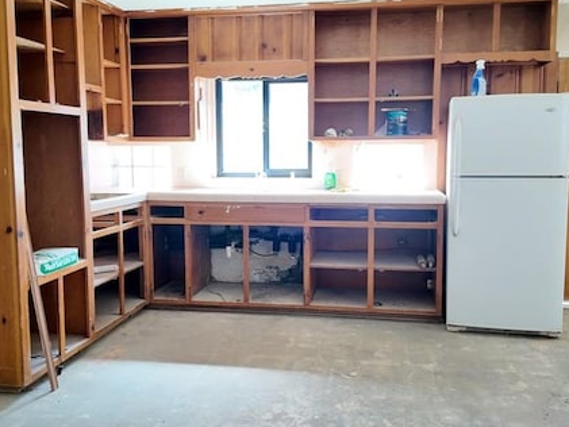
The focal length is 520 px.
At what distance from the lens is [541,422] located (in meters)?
2.32

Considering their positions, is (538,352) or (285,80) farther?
(285,80)

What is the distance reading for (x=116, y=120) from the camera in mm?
4357

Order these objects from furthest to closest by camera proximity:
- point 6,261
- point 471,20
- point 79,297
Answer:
point 471,20
point 79,297
point 6,261

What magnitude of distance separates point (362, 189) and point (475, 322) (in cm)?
134

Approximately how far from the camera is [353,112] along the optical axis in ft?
13.8

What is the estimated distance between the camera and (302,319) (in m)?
3.79

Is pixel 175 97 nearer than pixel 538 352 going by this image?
No

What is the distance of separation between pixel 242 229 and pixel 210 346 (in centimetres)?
127

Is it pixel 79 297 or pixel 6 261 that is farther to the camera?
pixel 79 297

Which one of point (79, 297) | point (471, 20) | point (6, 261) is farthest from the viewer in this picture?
point (471, 20)

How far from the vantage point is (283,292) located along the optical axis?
423cm

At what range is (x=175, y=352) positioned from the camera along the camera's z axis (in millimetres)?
3160

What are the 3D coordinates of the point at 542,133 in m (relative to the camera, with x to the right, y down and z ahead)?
(1.60, -0.50, 3.21)

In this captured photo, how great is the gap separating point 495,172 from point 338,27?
67.0 inches

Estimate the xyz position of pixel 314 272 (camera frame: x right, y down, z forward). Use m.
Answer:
(0.24, 0.48, 4.22)

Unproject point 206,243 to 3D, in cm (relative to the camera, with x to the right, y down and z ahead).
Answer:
(-67, 26, 445)

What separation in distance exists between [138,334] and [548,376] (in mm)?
2468

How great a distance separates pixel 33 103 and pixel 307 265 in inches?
84.5

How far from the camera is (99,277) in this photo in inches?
134

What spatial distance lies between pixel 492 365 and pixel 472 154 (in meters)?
1.28

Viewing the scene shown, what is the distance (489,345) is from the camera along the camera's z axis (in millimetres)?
3274

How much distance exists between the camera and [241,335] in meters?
3.44
